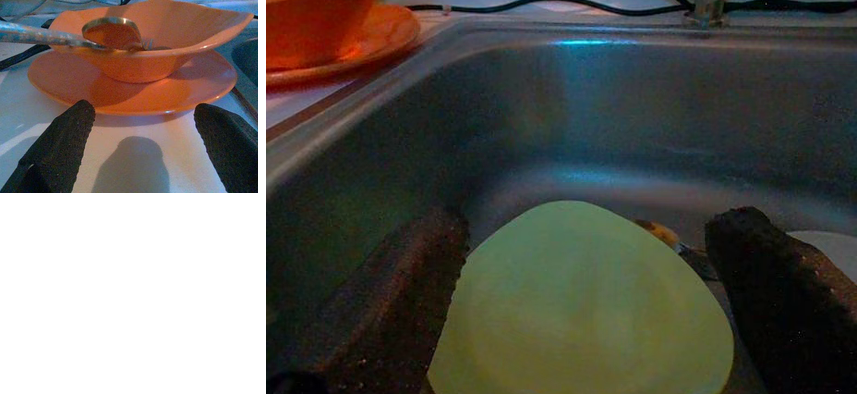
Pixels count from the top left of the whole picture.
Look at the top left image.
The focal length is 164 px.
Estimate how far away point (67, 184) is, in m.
0.07
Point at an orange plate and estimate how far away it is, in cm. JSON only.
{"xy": [132, 92], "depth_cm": 16.2}
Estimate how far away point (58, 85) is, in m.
0.17
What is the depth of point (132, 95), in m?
0.16
